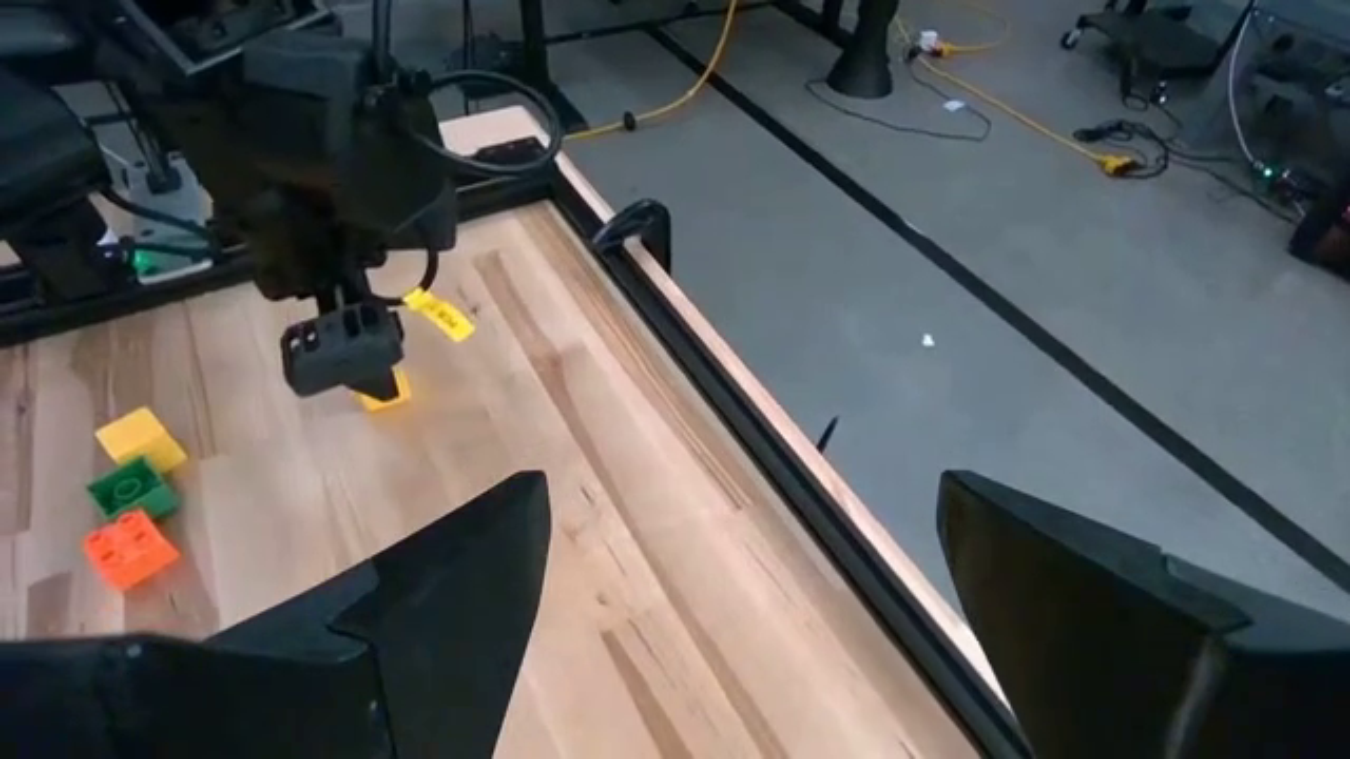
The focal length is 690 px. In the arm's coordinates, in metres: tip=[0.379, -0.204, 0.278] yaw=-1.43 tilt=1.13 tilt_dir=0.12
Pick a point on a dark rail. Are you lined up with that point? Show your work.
Dark rail: pixel (697, 380)
Spot straight below the gripper: below the picture
Error right in the picture ≈ 0.008 m
Error up in the picture ≈ 0.288 m
Picture right, in the arm's axes = (cos(yaw), sin(yaw)) = (cos(-1.43), sin(-1.43)) = (0.140, -0.990)
Picture up, in the arm's axes = (-sin(yaw), cos(yaw)) = (0.990, 0.140)
Move = error right × picture right + error up × picture up = 0.008 × (0.140, -0.990) + 0.288 × (0.990, 0.140) = (0.286, 0.032) m
New position = tip + move = (0.379, -0.204) + (0.286, 0.032) = (0.665, -0.172) m
Length of the move = √(0.286² + 0.032²) = 0.288 m
Lined up (within 0.02 m)? 0.288 ≥ 0.02, so no
